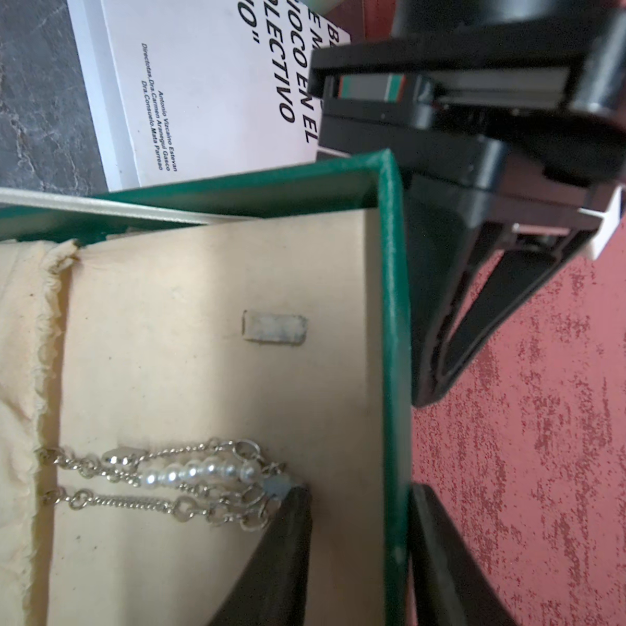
How much up-down offset separates the white booklet @ [196, 70] from the TCP's approach line in the tool frame? Round it. Don't use digits.
Eleven centimetres up
Do you need to move left to be aligned with the white booklet @ [196, 70]?
Yep
Determine if the end effector, advanced 29 centimetres along its pointing direction, would still be short of the white booklet @ [196, 70].
Nope
